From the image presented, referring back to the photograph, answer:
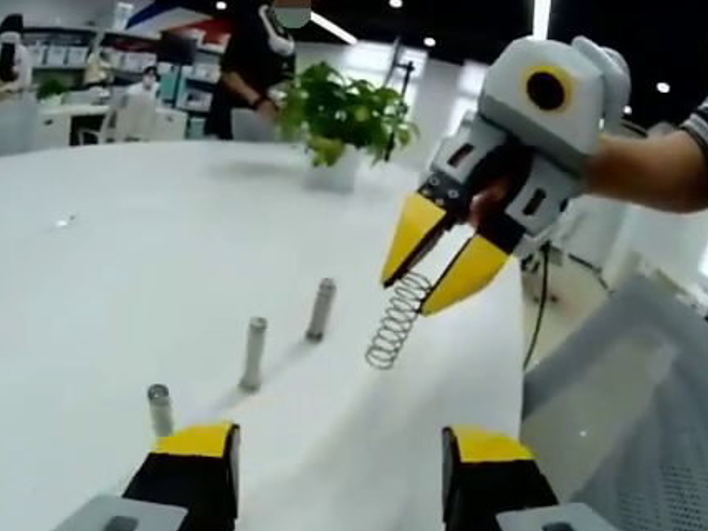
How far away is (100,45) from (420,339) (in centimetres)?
513.9

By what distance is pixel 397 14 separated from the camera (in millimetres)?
3864

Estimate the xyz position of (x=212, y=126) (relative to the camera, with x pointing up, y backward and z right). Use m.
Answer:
(0.632, -1.415, -0.642)

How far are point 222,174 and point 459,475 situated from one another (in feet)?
2.81

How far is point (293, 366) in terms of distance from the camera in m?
0.27

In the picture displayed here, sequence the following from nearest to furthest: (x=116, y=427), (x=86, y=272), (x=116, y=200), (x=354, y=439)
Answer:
(x=116, y=427), (x=354, y=439), (x=86, y=272), (x=116, y=200)

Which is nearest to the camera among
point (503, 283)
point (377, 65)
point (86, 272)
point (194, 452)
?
point (194, 452)

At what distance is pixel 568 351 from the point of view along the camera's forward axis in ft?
1.00

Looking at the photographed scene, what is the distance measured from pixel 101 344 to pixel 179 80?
156.26 inches

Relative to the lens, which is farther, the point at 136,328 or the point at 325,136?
the point at 325,136

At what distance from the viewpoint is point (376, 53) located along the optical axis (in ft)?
14.28

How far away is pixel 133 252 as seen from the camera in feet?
1.16

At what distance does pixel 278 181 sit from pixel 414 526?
831mm

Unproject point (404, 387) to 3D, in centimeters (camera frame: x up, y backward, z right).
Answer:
(-10.2, -27.8, 4.2)

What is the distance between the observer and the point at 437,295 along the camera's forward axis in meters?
0.15

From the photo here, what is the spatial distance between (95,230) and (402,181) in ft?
3.90

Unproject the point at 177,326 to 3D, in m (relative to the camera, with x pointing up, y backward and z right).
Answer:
(-0.052, -0.268, -0.149)

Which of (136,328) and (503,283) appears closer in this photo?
(136,328)

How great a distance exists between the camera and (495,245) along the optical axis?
6.41 inches

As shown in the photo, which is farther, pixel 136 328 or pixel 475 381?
pixel 475 381

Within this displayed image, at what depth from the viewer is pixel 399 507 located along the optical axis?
171 millimetres

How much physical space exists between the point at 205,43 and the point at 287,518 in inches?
217.40

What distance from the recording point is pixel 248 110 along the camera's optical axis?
1348 mm
